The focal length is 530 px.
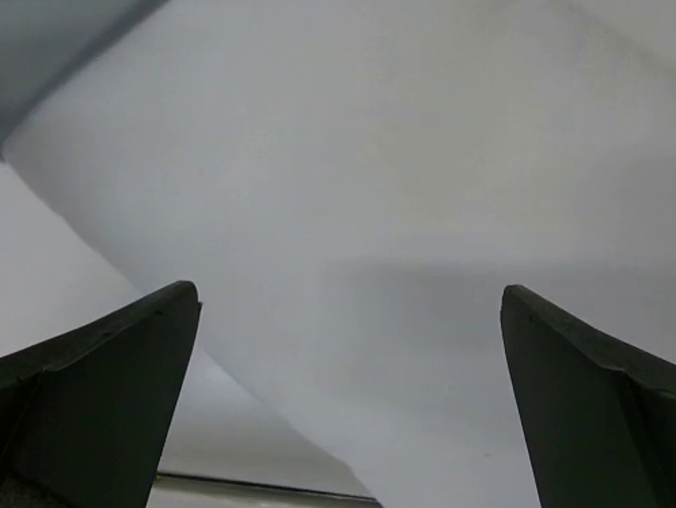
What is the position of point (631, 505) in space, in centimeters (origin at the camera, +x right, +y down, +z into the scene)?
(4.2, 3.6, 7.5)

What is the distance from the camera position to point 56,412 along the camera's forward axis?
3.42 inches

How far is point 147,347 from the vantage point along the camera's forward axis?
4.71 inches

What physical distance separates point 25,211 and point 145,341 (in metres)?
0.44

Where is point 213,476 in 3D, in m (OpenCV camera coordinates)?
(-0.107, 0.193, 0.478)

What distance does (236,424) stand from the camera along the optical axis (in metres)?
0.47

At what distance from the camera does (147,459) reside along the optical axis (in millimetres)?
121

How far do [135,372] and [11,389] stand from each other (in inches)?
1.39

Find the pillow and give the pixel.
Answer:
[464, 177]

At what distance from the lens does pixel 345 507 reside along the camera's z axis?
0.45 m

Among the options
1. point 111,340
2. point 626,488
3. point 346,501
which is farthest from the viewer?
point 346,501

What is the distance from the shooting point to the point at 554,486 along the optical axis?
10.7 centimetres

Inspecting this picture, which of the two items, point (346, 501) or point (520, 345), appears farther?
point (346, 501)

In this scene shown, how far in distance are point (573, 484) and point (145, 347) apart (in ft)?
0.30

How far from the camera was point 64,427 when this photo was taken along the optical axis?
0.09 metres

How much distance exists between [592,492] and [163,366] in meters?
0.09

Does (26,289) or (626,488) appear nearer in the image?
(626,488)

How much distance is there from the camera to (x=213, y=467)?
1.565 ft
